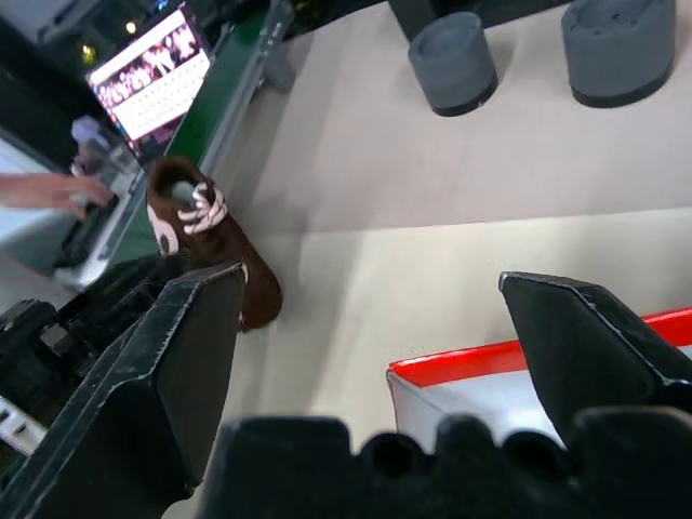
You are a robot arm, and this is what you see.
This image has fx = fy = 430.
Okay, pixel column 233, row 90 versus pixel column 596, row 349: which one's closer to the camera?
(A) pixel column 596, row 349
(B) pixel column 233, row 90
-> (A)
i need the depth for pixel column 315, row 128
(A) 44 centimetres
(B) 30 centimetres
(C) 14 centimetres
(D) 21 centimetres
-> (A)
closest to cam between pixel column 561, row 418 and pixel column 562, row 224?
(A) pixel column 562, row 224
(B) pixel column 561, row 418
-> (B)
i need the depth for pixel column 539, row 380
(A) 55 centimetres
(B) 30 centimetres
(C) 16 centimetres
(D) 9 centimetres
-> (D)
How far back from the lens is pixel column 98, row 102?
(A) 151 centimetres
(B) 79 centimetres
(C) 287 centimetres
(D) 545 centimetres
-> (B)
